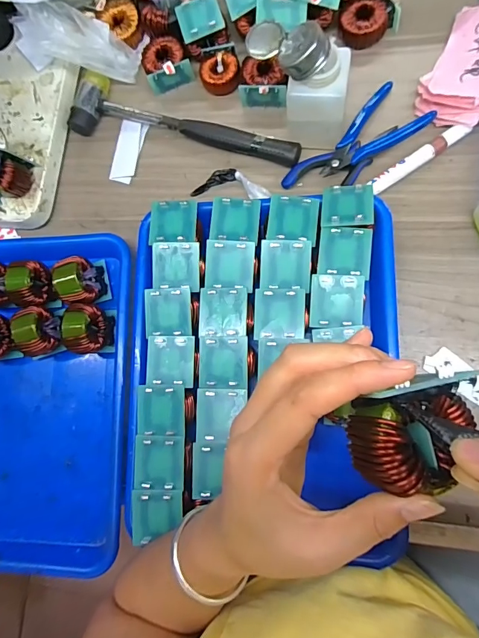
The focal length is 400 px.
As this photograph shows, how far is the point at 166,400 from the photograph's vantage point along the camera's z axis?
1.197 ft

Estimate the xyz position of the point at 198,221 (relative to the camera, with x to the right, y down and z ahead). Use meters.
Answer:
(-0.040, -0.096, 0.394)

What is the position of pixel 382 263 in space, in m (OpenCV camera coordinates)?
(0.131, -0.051, 0.369)

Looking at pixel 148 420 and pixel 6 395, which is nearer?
pixel 148 420

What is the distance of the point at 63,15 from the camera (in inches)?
17.68

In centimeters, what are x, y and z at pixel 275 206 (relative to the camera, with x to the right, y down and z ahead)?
(3.4, -10.4, 37.2)

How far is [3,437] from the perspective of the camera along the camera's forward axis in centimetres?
43.8

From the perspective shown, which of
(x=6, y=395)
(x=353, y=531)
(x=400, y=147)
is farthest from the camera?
(x=6, y=395)

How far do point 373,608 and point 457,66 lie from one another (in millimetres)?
483

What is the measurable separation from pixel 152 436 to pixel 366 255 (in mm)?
249

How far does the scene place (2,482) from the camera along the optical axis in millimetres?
428

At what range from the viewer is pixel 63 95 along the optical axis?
469 millimetres

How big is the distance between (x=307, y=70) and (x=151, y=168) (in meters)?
0.204

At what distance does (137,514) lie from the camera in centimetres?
35.3

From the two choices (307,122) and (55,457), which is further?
(55,457)

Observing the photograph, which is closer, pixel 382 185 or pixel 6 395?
pixel 382 185

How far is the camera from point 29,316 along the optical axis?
1.311ft

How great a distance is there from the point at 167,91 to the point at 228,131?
0.103m

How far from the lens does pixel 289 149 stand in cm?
41.3

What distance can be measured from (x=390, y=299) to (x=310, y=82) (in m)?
0.202

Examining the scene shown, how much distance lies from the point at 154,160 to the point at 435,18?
0.338m

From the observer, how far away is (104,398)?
16.59 inches

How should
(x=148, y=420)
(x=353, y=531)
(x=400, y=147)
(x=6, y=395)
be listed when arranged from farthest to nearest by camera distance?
(x=6, y=395), (x=400, y=147), (x=148, y=420), (x=353, y=531)
